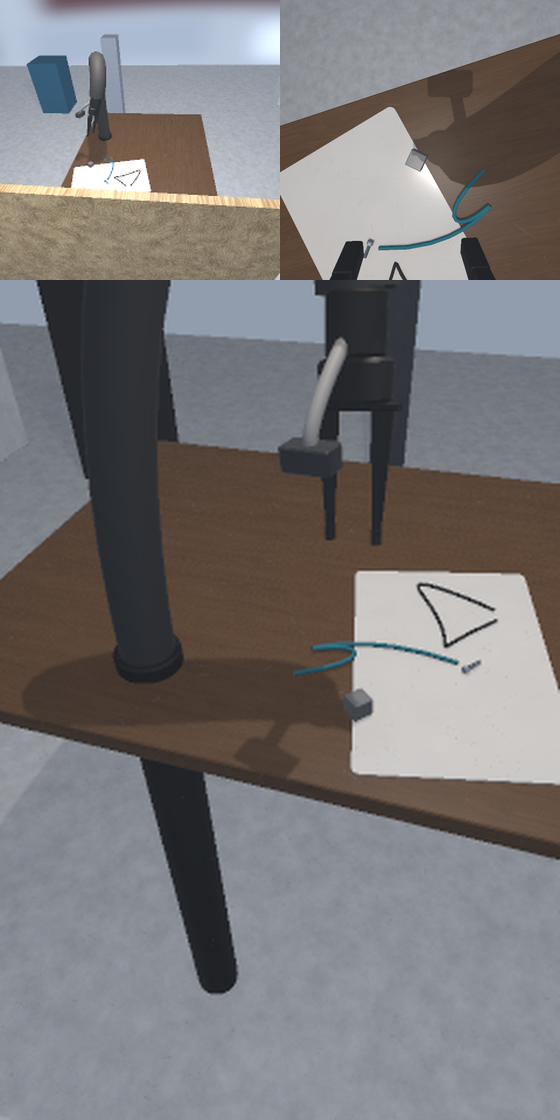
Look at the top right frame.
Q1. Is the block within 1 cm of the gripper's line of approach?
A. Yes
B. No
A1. B.

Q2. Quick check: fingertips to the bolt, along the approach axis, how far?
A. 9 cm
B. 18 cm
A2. B.

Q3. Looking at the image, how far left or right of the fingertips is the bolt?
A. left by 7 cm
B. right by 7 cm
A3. A.

